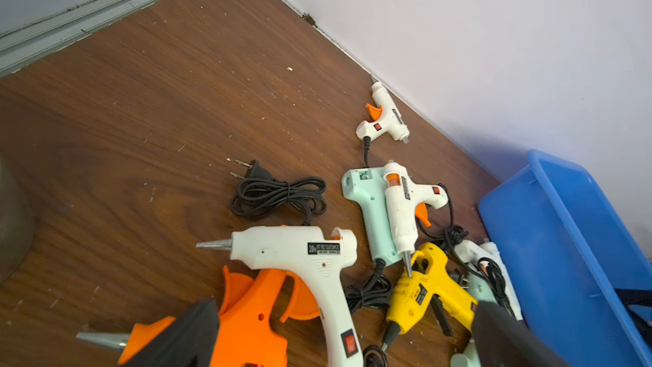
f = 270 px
Which of the orange trigger at (420, 212) or the white glue gun at (292, 249) would come nearer the other if slid rightward in the camera's view? the white glue gun
In top-left-origin pixel coordinates, is the y of the yellow glue gun at (431, 286) minus the y of the orange trigger at (420, 212) negative or positive? positive
If this scene were split into depth-ordered layers for compositing, would the layer for the orange trigger at (420, 212) sit above the layer for the white glue gun at (292, 249)? no
In a left-right mirrored copy of the photo, which side of the yellow glue gun at (431, 286) is the white glue gun at (292, 249) on, right or left? right
Sweeping left in the camera image, does the gripper travel away from or toward the yellow glue gun at (431, 286)? away from
